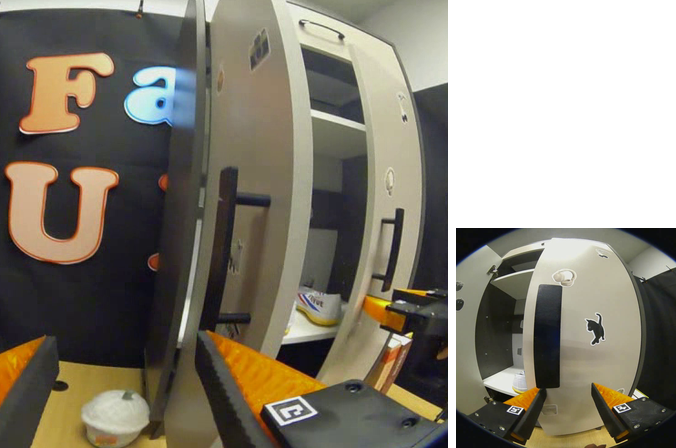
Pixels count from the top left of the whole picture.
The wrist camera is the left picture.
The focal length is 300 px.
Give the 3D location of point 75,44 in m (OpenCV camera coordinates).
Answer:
(-0.406, -0.635, 0.651)

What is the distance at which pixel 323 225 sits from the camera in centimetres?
80.1

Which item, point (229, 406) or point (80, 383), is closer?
point (229, 406)

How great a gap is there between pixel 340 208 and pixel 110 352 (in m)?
0.80

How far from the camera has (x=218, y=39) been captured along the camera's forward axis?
0.35m

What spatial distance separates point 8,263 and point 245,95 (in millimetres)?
741

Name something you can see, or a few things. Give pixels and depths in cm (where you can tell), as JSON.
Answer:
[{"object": "low shelf", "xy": [296, 334], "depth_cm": 49.9}, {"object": "small white bowl", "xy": [114, 418], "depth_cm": 37.9}, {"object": "white shoe", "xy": [321, 305], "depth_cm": 56.5}, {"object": "box", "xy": [391, 362]}]

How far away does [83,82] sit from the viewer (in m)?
0.66

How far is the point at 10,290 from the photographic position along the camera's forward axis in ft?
2.04

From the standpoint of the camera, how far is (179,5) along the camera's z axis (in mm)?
859

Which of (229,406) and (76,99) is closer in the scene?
(229,406)

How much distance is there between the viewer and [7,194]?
0.60 metres

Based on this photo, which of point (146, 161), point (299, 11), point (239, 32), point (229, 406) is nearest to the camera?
point (229, 406)

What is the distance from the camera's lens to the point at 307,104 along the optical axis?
16.9 cm

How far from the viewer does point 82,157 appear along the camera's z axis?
667mm

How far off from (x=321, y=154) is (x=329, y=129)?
0.21 meters

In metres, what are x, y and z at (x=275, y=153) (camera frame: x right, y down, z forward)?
(0.038, -0.053, 0.195)

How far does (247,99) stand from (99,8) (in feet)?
3.08
